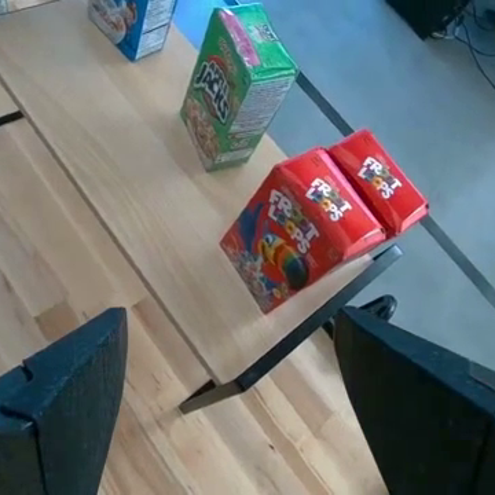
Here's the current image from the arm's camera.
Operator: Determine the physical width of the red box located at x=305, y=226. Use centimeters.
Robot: It measures about 7.1 centimeters.
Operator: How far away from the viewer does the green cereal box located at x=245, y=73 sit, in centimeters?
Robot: About 31.7 centimeters.
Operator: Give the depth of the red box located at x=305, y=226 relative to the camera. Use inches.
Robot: Its depth is about 11.3 inches.
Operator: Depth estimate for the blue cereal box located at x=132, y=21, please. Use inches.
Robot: It's about 16.2 inches away.
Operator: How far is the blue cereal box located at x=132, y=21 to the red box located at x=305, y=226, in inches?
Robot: Straight line: 10.5 inches.
